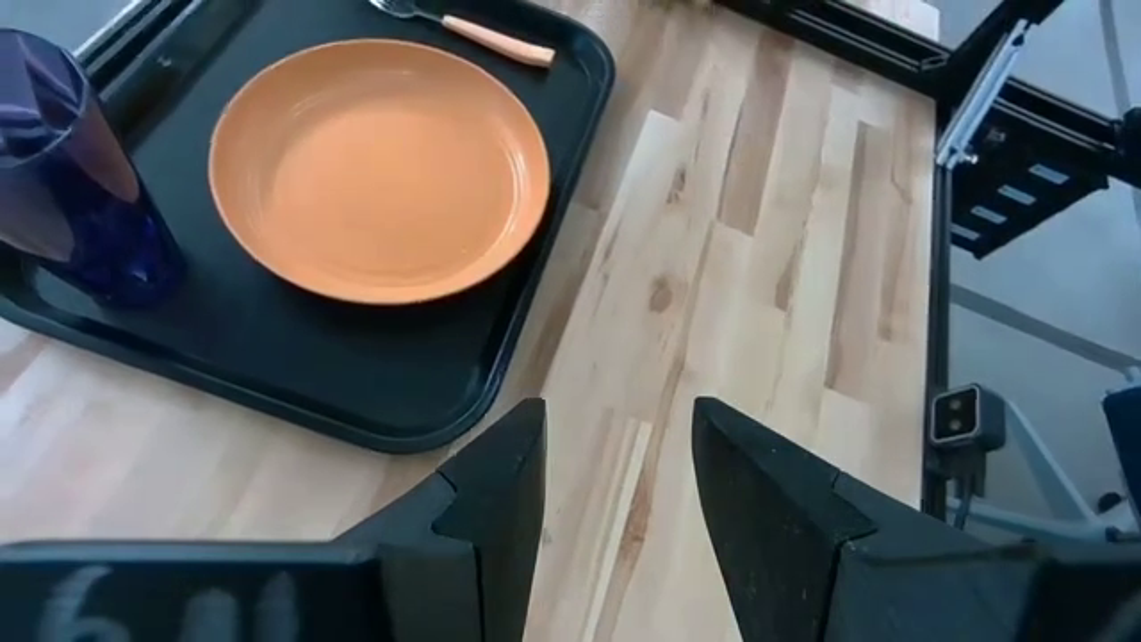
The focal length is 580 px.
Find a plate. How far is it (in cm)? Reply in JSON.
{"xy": [382, 168], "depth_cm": 48.0}
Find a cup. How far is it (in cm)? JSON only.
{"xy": [81, 222], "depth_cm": 30.8}
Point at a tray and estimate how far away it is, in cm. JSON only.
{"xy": [382, 375], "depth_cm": 41.4}
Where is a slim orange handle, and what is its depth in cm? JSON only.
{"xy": [525, 52], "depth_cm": 55.5}
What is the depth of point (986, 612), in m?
0.041
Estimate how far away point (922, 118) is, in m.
0.682
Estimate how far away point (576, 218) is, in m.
0.510
